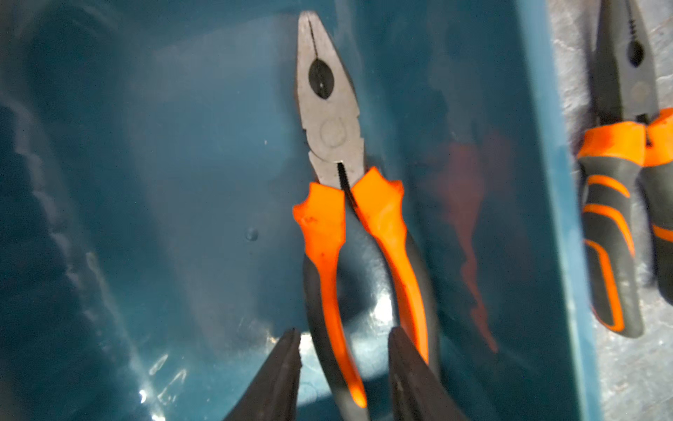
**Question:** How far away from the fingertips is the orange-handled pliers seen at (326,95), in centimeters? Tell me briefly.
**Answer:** From the fingertips, the distance to the orange-handled pliers seen at (326,95) comes to 9.0 cm.

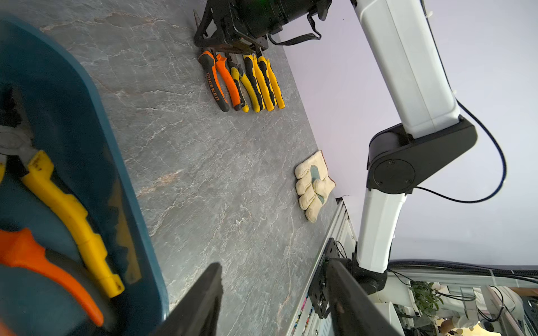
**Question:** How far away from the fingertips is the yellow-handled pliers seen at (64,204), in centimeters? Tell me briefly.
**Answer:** From the fingertips, the distance to the yellow-handled pliers seen at (64,204) comes to 17.3 cm.

